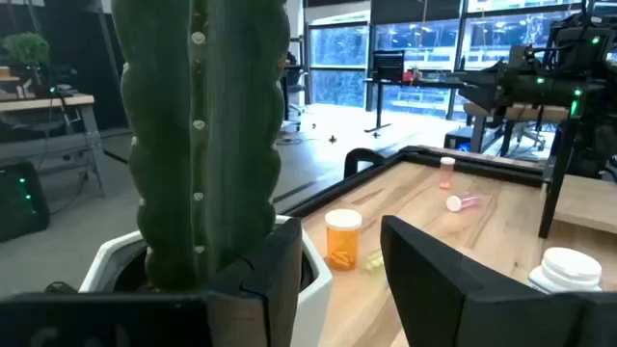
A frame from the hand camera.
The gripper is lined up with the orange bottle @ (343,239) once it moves 1.1 inches right and 5.7 inches down.
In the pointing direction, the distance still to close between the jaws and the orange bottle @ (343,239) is 9.1 inches.
